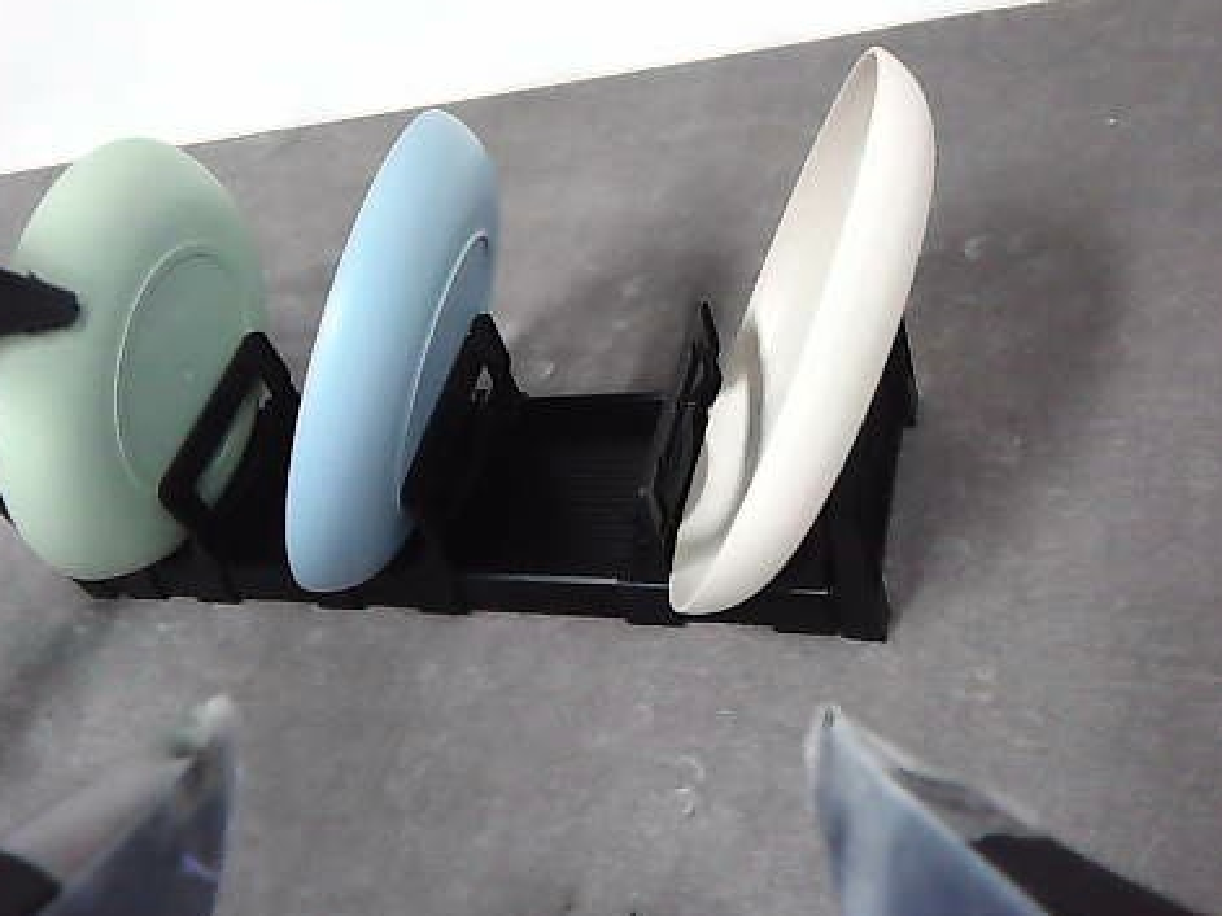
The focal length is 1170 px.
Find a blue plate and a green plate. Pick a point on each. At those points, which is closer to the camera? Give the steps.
Blue plate: pixel (419, 260), depth ~ 39.8 cm
Green plate: pixel (97, 400), depth ~ 47.7 cm
Comparison: 39.8 < 47.7
Answer: blue plate
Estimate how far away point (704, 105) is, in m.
0.696
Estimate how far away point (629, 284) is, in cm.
61.9
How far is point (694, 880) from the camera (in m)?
0.405
